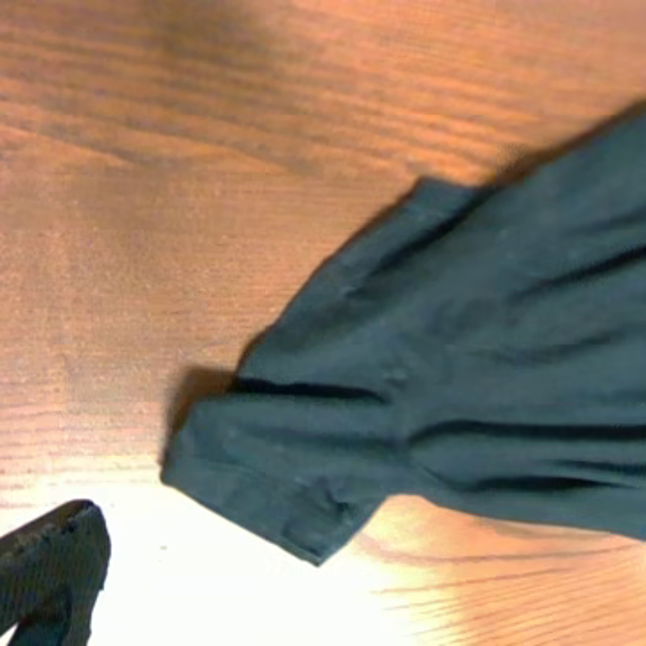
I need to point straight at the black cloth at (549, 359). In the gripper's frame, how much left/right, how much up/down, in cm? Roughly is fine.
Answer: Right by 12 cm, down by 13 cm
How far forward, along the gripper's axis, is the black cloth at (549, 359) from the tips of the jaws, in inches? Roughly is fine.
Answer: 11 in
